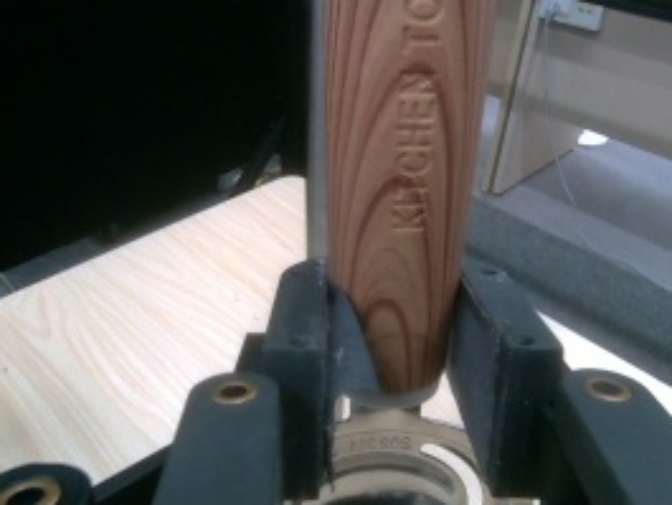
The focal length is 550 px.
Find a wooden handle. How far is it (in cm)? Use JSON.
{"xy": [409, 11], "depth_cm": 7.5}
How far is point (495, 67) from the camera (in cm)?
166.0
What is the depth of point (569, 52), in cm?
152.1
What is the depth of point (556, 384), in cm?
7.4
